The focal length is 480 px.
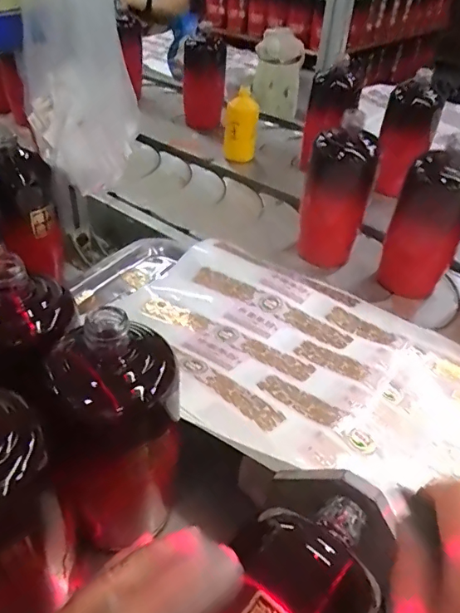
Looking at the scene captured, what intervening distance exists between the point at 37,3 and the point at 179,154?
1.449 feet

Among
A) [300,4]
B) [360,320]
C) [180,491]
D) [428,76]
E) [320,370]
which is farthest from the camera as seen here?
[300,4]

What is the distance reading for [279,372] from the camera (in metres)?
0.436

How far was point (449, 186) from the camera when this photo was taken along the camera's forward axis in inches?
19.88

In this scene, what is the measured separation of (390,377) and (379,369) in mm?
13

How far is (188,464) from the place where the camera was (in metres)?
0.371

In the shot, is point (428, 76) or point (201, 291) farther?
point (428, 76)

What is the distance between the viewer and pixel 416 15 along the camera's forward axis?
6.087ft

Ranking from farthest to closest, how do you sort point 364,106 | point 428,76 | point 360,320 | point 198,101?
1. point 364,106
2. point 198,101
3. point 428,76
4. point 360,320

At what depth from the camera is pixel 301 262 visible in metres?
0.649

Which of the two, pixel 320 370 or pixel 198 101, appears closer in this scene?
pixel 320 370

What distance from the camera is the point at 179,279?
1.786 feet

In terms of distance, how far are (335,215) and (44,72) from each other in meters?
0.360

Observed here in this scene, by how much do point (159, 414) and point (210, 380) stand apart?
4.90 inches

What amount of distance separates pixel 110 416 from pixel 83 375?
0.028 meters

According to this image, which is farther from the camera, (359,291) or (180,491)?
(359,291)

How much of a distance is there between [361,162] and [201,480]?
1.278 feet

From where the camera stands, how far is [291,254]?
66.1 centimetres

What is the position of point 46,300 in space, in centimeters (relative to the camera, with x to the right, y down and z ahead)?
(-12.3, -0.4, 32.1)

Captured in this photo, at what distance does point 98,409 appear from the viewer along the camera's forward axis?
271 mm

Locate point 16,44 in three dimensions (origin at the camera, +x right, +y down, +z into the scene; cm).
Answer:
(-19.5, -23.8, 43.4)

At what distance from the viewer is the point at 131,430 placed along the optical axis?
0.279 meters

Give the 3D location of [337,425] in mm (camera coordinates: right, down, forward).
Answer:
(86, 95, 383)
